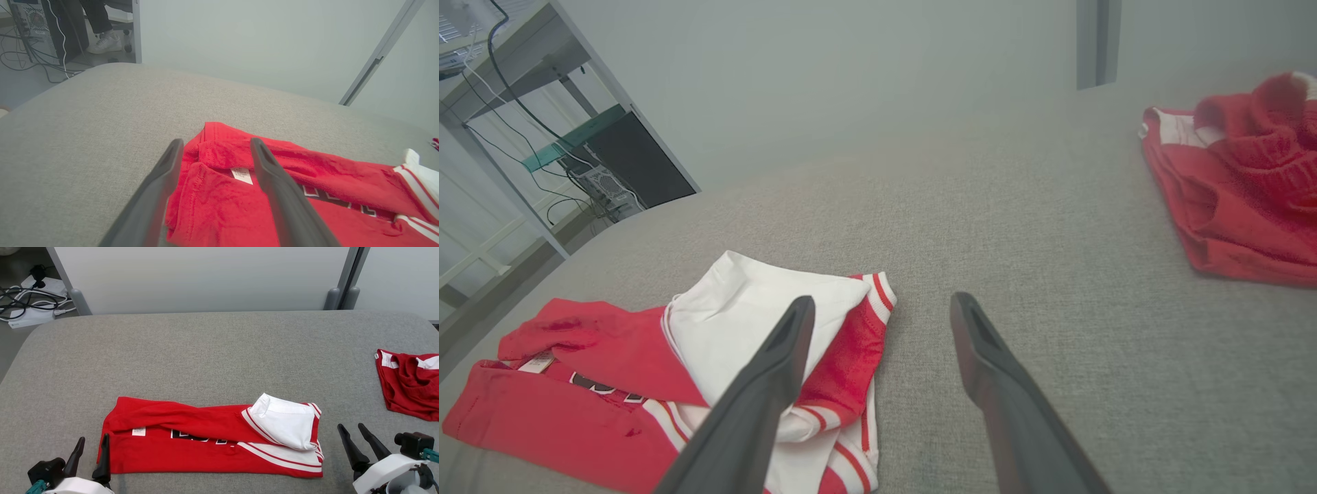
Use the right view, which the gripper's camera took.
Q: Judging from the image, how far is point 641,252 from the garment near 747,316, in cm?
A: About 34.4 cm apart.
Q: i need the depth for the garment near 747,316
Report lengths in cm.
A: The depth is 20.7 cm.
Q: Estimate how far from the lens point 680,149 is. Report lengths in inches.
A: 33.3 in.
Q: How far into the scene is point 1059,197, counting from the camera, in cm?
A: Around 22.8 cm.
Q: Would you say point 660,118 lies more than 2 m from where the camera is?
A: Nope.
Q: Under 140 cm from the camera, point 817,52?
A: Yep.
